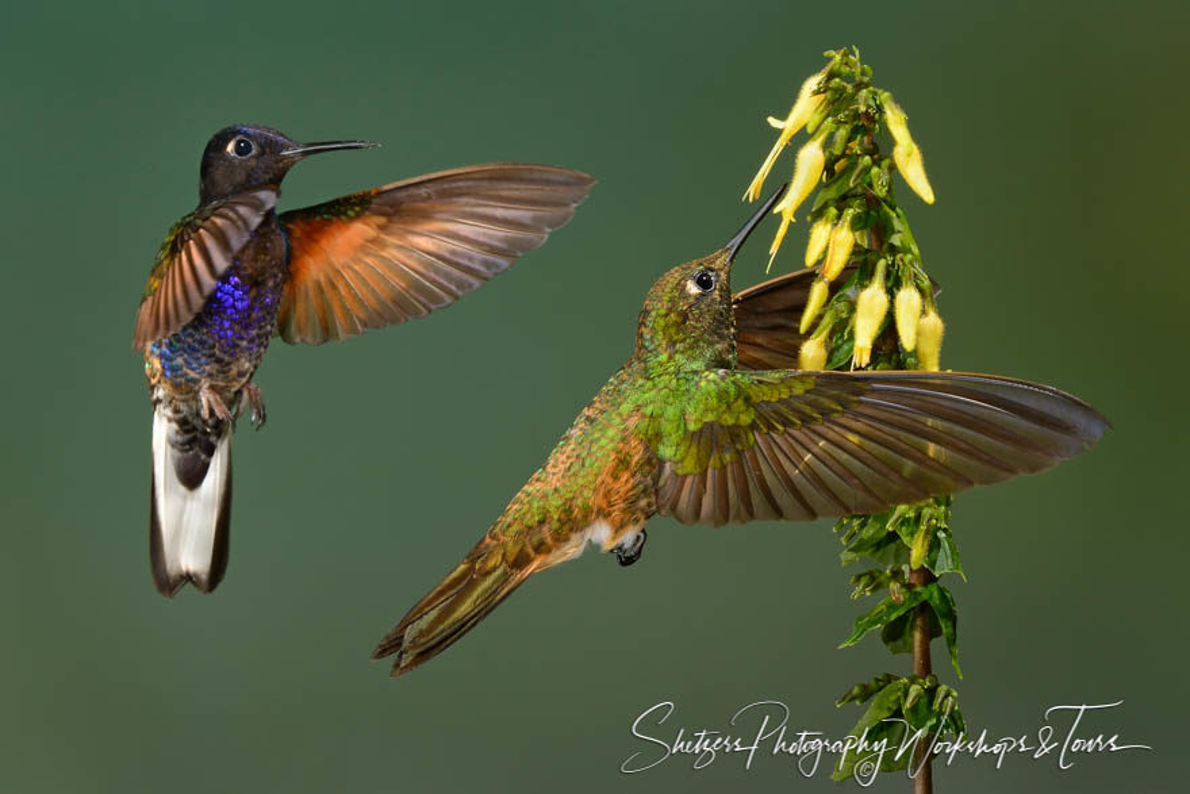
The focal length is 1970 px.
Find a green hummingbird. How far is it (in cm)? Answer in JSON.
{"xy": [741, 440], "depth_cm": 32.6}
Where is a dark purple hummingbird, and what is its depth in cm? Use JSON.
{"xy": [299, 300], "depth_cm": 41.0}
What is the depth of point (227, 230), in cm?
34.5
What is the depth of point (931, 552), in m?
0.306
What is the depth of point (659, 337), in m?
0.333
